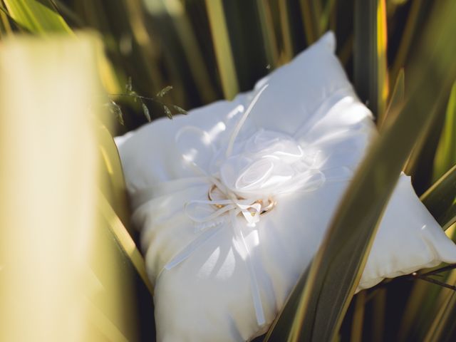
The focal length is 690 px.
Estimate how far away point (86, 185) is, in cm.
42.4
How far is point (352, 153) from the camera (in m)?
0.490
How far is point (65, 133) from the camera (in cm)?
42.0
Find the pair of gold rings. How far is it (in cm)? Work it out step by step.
Position in the image: (259, 201)
Endpoints: (207, 194), (273, 206)
Span in pixels = √((273 - 207)² + (206 - 194)²) = 67 px
Real span ≈ 4.6 cm
Depth = focal length × real span / span in pixels = 690 × 4.6 / 67 = 47.4 cm
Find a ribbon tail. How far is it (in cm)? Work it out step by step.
Position in the image: (250, 270)
Endpoints: (231, 211), (263, 324)
Span in pixels = √((263 - 231)² + (324 - 211)²) = 117 px
Real span ≈ 7.6 cm
Depth = focal length × real span / span in pixels = 690 × 7.6 / 117 = 44.8 cm
